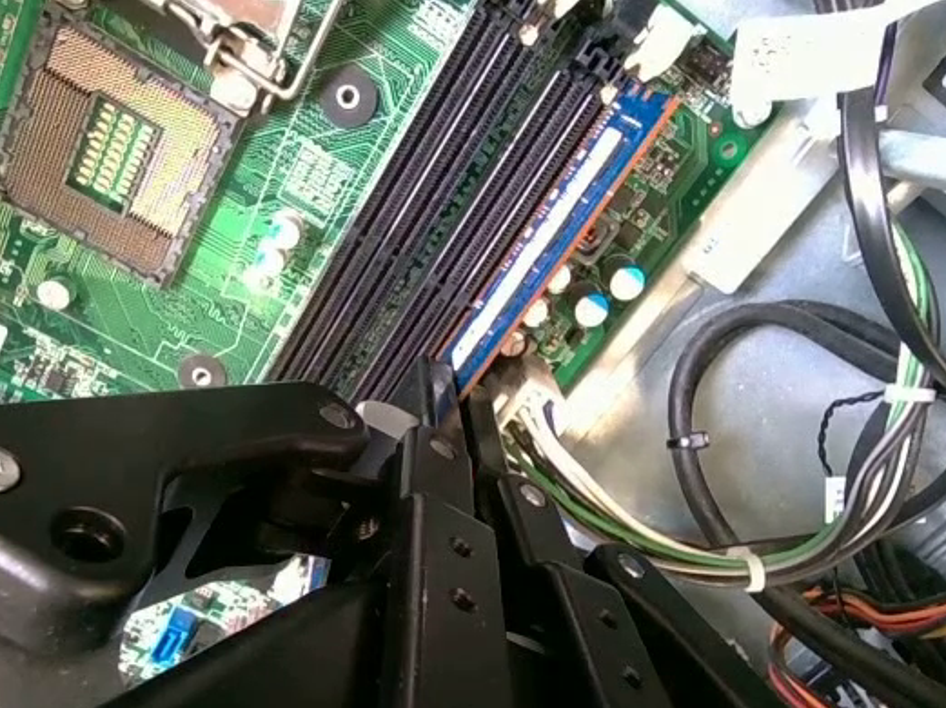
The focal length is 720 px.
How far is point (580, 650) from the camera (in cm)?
8.4
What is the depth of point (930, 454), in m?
0.19
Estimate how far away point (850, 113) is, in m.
0.13
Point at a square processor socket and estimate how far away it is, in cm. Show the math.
Pixel: (113, 151)
Opposite edges: (62, 229), (152, 67)
Apparent size = √((152 - 62)² + (229 - 67)²) = 185 px
Actual size ≈ 4.1 cm
Distance = focal length × actual size / apparent size = 720 × 4.1 / 185 = 16.0 cm
